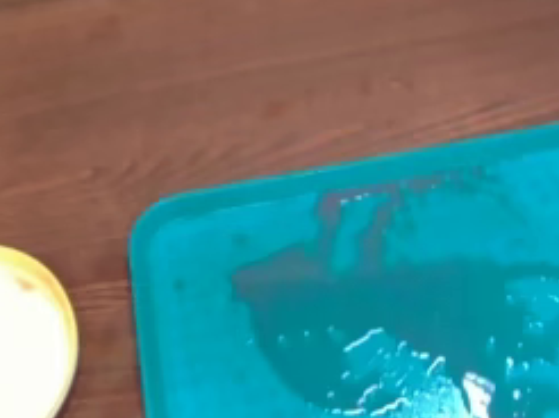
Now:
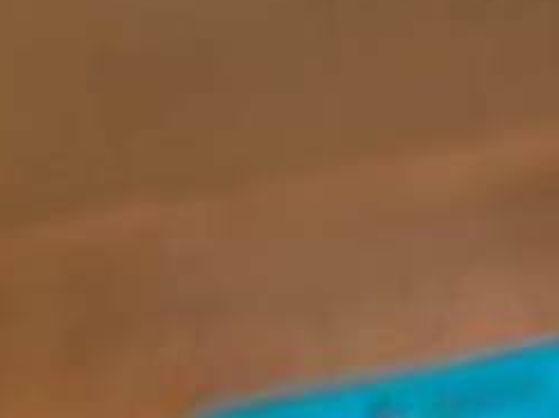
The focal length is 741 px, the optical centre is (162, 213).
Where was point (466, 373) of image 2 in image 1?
[415, 164]
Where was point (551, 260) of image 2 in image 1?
[509, 57]
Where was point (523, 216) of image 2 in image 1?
[486, 14]
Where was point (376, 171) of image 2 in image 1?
out of view
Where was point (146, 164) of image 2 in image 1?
out of view
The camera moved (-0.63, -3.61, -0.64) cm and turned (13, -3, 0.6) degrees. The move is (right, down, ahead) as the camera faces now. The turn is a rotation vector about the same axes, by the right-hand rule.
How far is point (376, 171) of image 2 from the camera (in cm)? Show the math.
Same point in image 1: out of view, so can't triangulate
Depth by eye ≈ 81.6 cm
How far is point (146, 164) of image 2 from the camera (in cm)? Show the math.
Same point in image 1: out of view, so can't triangulate
Depth by eye ≈ 83.5 cm
